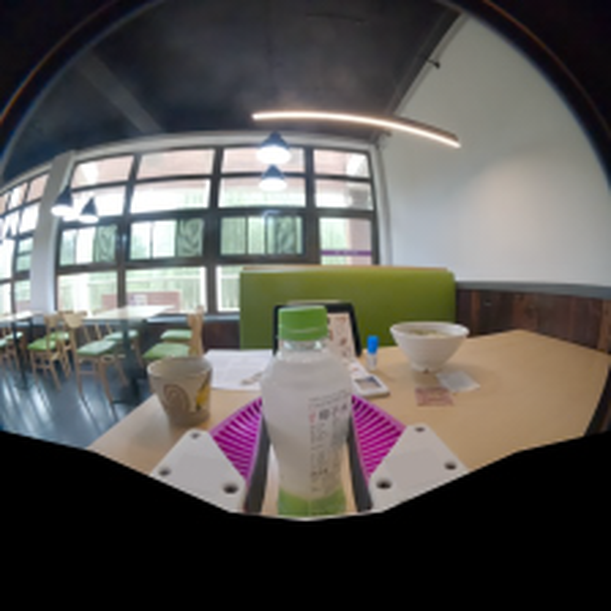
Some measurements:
**What's the depth of the spot at pixel column 358, row 189 in this frame?**
About 3.14 m.

**Out of the spot at pixel column 399, row 293 and the spot at pixel column 216, row 358, which one is the farther away?**
The spot at pixel column 399, row 293.

**What depth would a depth sensor at the camera report for the spot at pixel column 287, row 263?**
About 3.12 m.

